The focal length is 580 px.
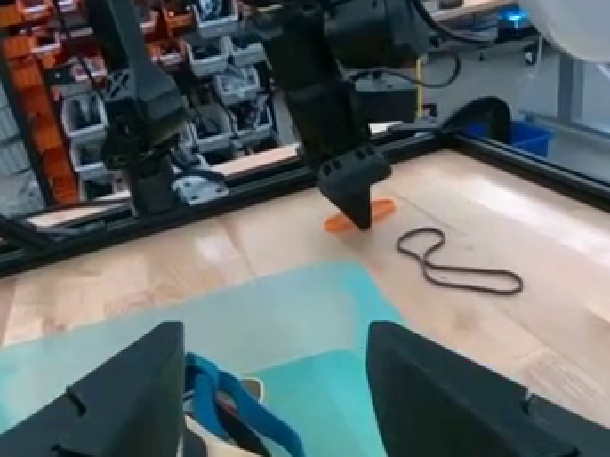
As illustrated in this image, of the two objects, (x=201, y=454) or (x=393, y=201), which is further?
(x=393, y=201)

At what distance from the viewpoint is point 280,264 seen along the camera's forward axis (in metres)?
0.540

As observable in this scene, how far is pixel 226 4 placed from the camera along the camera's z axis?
6.954 ft

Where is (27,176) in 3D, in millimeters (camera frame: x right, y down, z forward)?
(-1395, -263, 2733)

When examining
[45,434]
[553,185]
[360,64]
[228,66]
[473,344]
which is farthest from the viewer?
[228,66]

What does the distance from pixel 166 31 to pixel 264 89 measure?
0.439m

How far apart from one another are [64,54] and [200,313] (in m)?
2.164

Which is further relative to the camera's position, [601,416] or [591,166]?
[591,166]

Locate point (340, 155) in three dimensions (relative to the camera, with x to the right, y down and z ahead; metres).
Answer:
(0.029, -0.064, 0.523)

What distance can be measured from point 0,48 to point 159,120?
2014mm

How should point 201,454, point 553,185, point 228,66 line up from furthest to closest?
point 228,66 → point 553,185 → point 201,454

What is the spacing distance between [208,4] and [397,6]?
1.818 metres

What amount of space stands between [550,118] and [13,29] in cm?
259.9

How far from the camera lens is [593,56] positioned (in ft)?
0.655

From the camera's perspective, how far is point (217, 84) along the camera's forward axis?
220.0 centimetres

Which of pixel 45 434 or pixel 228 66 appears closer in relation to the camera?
pixel 45 434

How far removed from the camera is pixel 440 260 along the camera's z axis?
50.3 centimetres

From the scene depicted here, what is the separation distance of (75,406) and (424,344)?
0.055m

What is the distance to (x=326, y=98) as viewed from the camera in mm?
510

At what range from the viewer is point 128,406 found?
6.7 cm

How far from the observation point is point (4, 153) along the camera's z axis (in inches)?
99.00

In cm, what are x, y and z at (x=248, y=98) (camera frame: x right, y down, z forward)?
(-23.0, -51.0, 227.2)

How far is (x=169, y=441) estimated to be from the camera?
0.087m
